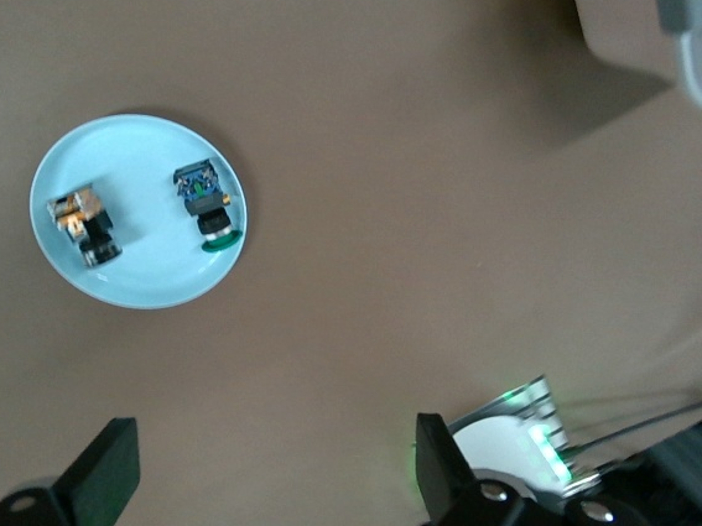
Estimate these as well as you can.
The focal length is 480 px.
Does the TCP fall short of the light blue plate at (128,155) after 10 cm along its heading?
Yes

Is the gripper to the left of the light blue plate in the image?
No

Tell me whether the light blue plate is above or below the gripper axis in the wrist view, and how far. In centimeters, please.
Up: 11.7 cm

